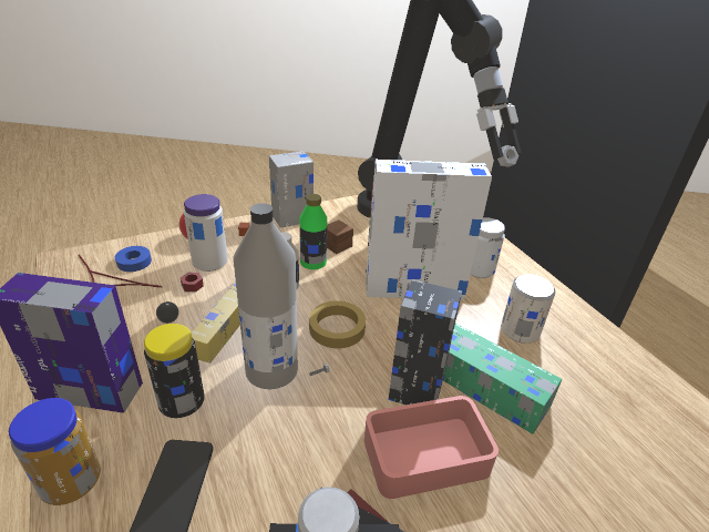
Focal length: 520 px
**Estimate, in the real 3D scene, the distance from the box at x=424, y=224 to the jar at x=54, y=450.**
65.7 cm.

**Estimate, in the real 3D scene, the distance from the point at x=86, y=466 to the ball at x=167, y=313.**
31.8 cm.

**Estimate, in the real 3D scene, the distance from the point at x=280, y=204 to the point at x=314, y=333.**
39.3 cm.

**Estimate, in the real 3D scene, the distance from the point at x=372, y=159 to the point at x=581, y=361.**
63.4 cm.

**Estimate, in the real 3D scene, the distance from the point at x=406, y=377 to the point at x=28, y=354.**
54.9 cm.

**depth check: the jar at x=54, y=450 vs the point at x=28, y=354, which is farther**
The point at x=28, y=354.

